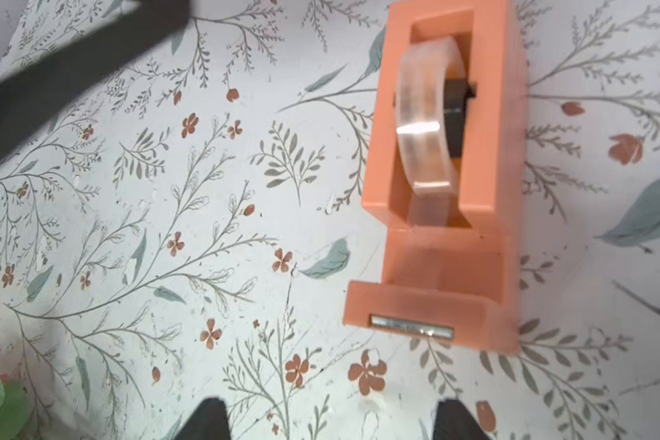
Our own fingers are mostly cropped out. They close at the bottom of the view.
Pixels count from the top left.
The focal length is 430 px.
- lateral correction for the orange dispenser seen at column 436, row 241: right: 4 centimetres
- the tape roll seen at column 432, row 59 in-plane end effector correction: right: 3 centimetres, up: 6 centimetres
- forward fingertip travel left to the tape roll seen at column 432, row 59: 7 centimetres
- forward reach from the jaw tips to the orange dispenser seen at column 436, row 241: 6 centimetres
